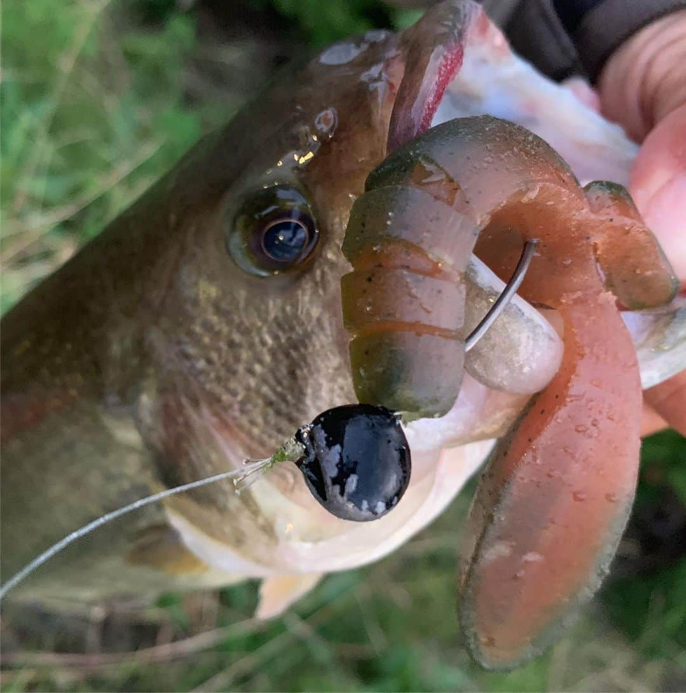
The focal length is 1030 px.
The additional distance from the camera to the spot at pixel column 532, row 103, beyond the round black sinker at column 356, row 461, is 0.036 m.
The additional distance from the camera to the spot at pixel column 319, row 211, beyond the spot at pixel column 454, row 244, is 0.034 m.
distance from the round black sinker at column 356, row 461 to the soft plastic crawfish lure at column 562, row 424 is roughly 0.028 m
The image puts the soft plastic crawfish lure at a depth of 0.120 m.
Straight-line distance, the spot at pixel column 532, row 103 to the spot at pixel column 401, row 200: 0.047 m.
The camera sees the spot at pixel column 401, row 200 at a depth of 0.104 m.
